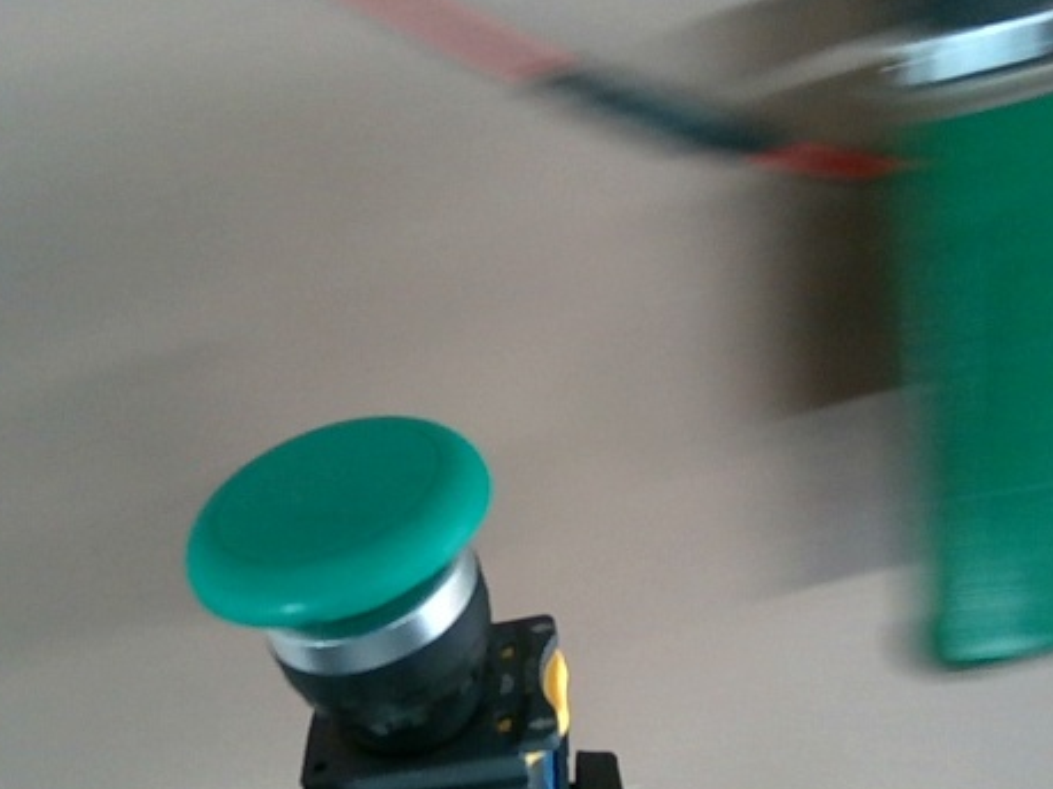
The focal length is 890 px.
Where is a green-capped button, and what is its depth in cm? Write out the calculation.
Pixel: (356, 512)
Endpoints: (191, 580), (483, 464)
Size in pixels = sqrt((483 - 191)**2 + (580 - 464)**2) = 314 px
True size ~ 4.0 cm
Distance from the camera = focal length * true size / size in pixels = 890 * 4.0 / 314 = 11.3 cm
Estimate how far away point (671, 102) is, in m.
0.219
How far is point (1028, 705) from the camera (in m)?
0.357
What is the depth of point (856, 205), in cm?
23.9
